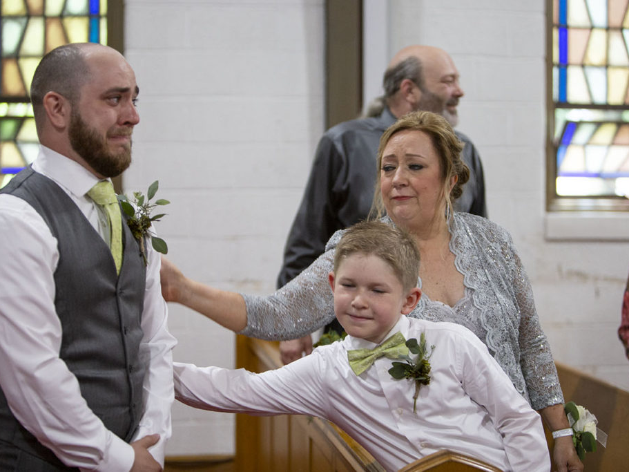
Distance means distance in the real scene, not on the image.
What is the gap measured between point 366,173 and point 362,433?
1.35m

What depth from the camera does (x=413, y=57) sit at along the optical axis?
3.12m

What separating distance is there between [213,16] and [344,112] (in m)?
0.87

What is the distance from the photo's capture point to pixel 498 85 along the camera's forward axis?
4.20 m

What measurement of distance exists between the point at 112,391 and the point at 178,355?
261cm

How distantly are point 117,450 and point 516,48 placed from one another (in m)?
3.44

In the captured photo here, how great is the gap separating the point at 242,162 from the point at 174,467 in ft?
5.57

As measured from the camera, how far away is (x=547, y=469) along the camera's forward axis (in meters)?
1.62

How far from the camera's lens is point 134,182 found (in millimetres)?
4069

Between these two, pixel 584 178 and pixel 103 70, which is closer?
pixel 103 70

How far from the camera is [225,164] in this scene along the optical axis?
4119mm

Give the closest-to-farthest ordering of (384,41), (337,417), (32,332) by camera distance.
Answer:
(32,332), (337,417), (384,41)

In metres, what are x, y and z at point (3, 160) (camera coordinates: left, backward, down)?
(1.70, -4.18, -0.41)

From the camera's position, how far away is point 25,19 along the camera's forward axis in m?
4.19

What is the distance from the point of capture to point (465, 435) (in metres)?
1.65

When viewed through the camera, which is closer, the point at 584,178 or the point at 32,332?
the point at 32,332

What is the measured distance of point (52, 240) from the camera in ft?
4.78

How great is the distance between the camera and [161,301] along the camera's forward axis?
175cm

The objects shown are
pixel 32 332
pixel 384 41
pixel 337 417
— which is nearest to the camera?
pixel 32 332

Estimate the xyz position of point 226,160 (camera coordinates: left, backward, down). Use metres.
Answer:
(0.48, -4.12, -0.41)

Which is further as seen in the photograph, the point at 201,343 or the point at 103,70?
the point at 201,343

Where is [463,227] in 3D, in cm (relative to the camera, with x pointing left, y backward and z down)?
(-42, -213, -2)

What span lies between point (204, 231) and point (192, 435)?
112cm
